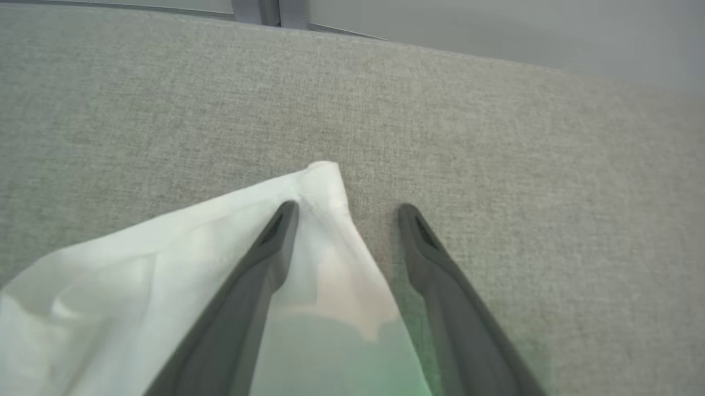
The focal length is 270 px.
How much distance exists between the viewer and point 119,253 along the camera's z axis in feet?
0.278

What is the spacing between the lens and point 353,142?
11.0 centimetres

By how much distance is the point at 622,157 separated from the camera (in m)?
0.122

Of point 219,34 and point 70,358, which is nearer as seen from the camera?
point 70,358

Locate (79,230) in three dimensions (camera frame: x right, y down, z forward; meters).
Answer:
(-0.089, 0.012, 0.085)

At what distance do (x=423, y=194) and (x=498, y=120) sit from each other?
0.053 m

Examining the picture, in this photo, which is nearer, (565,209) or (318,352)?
(318,352)

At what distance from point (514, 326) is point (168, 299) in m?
0.118

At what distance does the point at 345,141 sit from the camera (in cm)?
11.0

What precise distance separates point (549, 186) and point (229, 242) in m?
0.128

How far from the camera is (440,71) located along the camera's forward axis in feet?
0.421

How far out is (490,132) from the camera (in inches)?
4.66

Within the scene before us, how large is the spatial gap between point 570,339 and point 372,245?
83 millimetres

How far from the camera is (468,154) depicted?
0.371ft

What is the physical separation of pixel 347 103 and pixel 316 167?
3.4cm

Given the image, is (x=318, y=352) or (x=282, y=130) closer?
(x=318, y=352)

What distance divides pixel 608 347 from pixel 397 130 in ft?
0.392

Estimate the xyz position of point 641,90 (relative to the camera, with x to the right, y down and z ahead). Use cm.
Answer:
(16.2, -5.8, 14.1)

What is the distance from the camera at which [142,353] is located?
7.9 cm

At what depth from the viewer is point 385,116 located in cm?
11.5

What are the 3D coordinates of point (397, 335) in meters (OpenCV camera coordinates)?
(0.015, 0.046, 0.089)
